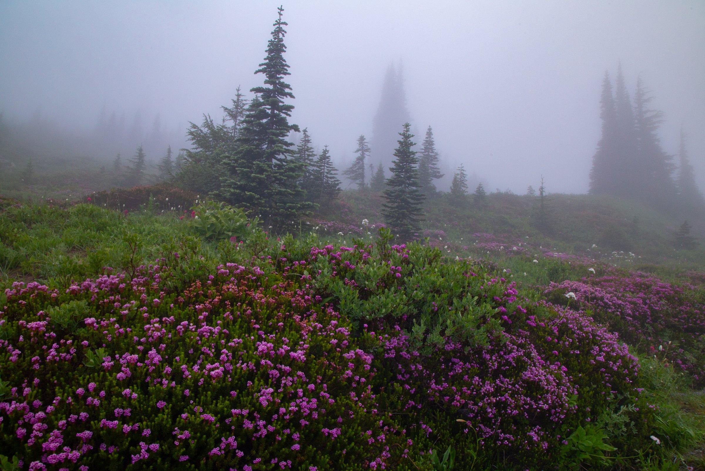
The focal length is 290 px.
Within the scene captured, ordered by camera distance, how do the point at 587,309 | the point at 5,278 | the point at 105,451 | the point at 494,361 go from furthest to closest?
the point at 587,309 → the point at 5,278 → the point at 494,361 → the point at 105,451

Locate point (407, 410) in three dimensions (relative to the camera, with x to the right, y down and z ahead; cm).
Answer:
(51, 162, 265)

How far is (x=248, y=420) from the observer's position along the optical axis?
5.86 feet

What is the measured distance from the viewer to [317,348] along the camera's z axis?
8.53 ft

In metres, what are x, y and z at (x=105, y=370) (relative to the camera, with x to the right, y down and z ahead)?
(-1.57, 0.86, 1.83)

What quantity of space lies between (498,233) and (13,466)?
2917 cm

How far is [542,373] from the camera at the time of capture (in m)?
3.04

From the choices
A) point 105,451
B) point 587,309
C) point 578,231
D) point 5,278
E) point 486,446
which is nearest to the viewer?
point 105,451

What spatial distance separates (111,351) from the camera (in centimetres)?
204

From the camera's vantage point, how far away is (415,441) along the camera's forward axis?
7.52 ft

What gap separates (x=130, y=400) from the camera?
169cm

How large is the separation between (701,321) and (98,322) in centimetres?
1087

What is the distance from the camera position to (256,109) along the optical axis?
15836 millimetres

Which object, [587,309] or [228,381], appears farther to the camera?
[587,309]

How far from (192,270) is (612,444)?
4.74 metres

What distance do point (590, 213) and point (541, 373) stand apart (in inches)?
1563

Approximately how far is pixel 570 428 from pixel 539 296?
3.68m

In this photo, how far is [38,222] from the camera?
6344 mm

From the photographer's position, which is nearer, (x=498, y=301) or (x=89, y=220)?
(x=498, y=301)

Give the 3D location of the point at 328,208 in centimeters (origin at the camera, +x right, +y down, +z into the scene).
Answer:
(-202, -224, 2417)

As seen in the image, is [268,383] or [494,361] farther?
[494,361]

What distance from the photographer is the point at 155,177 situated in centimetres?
3831

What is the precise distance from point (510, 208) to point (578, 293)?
30441 millimetres
